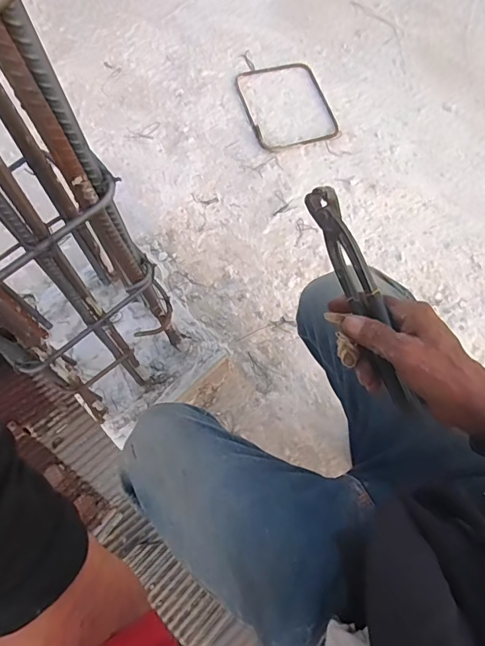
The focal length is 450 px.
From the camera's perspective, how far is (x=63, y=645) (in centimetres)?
24.7

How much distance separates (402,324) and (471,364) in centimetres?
6.3

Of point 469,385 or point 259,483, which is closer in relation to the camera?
point 469,385

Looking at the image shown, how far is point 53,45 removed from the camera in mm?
1069

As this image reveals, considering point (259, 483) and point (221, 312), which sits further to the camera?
point (221, 312)

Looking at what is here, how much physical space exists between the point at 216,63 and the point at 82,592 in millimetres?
1102

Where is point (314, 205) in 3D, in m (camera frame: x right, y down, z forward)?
(0.068, -0.112, 0.432)

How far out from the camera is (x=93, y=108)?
39.97 inches

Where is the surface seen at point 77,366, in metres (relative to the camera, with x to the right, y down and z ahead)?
(-0.276, 0.074, 0.758)

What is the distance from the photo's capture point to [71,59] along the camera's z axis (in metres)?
1.060

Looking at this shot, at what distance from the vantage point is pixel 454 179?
97.2cm

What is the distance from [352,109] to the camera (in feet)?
3.376

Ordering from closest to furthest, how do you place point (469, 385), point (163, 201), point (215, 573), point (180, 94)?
point (469, 385) → point (215, 573) → point (163, 201) → point (180, 94)

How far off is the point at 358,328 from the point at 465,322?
550 mm

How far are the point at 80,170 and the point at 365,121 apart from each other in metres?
0.878

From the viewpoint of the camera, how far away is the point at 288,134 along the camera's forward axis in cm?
99.7

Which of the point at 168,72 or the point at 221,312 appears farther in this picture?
the point at 168,72

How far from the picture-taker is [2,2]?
0.626 feet

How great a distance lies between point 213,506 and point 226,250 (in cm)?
53.0

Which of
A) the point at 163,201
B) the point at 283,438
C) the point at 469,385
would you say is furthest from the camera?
the point at 163,201

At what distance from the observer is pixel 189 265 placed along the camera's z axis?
0.885 metres

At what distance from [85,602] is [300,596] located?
0.916ft

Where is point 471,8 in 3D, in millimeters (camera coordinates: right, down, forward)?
(580, -798, 1146)
